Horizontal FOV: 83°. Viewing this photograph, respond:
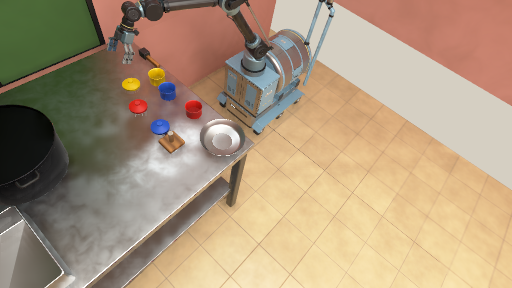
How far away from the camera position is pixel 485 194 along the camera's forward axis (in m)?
2.720

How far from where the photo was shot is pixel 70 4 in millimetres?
1607

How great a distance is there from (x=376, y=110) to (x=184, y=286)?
2.507m

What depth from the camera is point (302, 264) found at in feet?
6.928

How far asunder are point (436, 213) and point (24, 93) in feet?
10.151

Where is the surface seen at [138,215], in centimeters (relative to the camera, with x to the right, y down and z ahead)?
(-52.2, 31.7, 129.2)

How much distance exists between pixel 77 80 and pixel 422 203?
2787mm

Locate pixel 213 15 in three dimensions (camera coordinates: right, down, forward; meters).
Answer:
(-0.368, -1.114, 2.522)

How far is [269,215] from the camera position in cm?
228.2

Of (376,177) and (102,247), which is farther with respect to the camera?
(376,177)

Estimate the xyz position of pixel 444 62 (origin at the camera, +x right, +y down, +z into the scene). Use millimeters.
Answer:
(2433, -1052, 3754)

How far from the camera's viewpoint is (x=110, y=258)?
1.179m

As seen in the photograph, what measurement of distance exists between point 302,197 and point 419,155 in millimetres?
1347

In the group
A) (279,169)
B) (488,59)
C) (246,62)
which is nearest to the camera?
(246,62)

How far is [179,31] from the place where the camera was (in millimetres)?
2337

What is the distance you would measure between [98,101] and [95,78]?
7.19 inches

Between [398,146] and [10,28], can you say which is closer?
[10,28]

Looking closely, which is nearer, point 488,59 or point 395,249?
point 395,249

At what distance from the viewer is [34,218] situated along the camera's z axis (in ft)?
4.002

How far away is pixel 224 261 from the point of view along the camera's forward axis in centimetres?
204.2

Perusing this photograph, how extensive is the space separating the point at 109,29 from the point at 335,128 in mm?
2096

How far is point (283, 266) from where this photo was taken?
208.4 cm

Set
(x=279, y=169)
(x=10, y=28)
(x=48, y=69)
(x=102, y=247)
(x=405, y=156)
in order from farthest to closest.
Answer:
(x=405, y=156) > (x=279, y=169) > (x=48, y=69) > (x=10, y=28) > (x=102, y=247)
